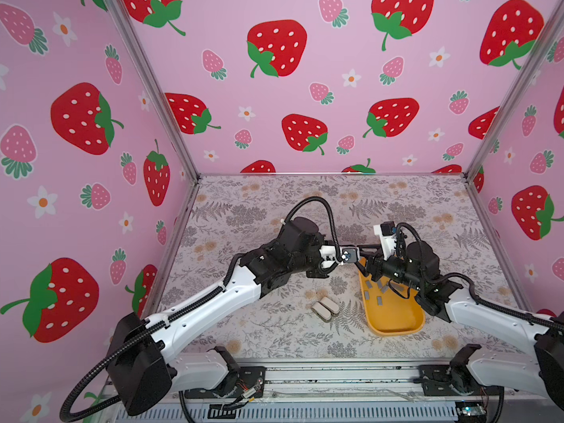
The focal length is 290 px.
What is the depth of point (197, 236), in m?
1.048
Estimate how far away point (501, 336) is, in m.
0.522
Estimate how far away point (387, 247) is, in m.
0.728
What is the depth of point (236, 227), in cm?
107.0
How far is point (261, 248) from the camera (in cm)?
58.2
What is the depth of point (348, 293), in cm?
91.6
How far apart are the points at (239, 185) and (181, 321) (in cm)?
81.5
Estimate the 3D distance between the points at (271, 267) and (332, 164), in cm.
76.8
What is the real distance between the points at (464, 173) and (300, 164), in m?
0.725
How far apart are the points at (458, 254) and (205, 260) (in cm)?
87.0
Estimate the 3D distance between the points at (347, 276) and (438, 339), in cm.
31.4
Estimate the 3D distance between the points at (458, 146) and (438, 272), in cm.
71.1
